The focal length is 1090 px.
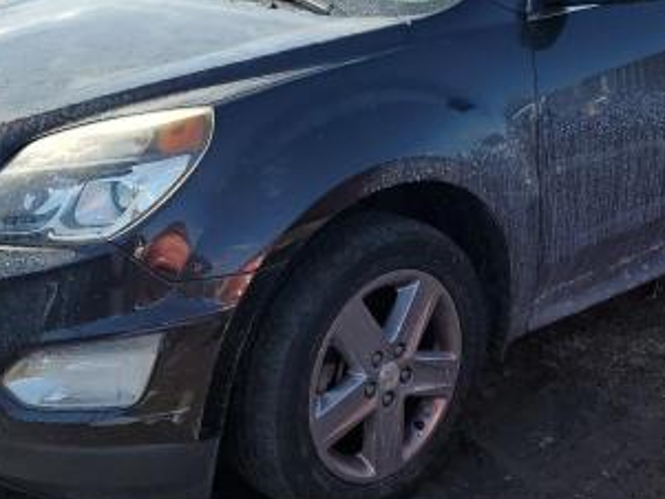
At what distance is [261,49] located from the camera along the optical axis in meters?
2.71

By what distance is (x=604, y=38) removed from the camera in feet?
10.7

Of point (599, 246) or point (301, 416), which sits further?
point (599, 246)

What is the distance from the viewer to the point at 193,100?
2490 mm

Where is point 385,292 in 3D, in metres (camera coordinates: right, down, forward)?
(0.14, 0.11, 2.83)

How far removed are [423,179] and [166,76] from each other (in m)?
0.69

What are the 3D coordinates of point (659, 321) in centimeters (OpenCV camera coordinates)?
(128, 28, 426)

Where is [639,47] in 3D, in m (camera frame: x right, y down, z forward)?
(0.96, -0.63, 3.36)

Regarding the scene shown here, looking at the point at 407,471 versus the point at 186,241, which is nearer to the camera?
the point at 186,241

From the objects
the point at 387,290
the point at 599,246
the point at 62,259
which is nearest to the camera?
the point at 62,259

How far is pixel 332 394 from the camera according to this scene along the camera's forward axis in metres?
2.73

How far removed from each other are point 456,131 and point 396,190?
0.22m

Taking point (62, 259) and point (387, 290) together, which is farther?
point (387, 290)

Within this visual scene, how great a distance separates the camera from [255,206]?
2431 mm

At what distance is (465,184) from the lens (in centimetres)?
287

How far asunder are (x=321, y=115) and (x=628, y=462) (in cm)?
146

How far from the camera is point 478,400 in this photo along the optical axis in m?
3.60

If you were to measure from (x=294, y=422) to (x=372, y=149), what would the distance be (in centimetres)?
68

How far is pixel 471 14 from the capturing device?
2.97 metres

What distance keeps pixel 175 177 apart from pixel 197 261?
0.62ft

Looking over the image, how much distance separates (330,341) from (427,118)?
619 mm

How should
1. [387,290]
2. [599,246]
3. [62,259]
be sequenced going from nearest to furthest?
[62,259] → [387,290] → [599,246]

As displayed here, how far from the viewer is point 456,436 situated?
3350mm
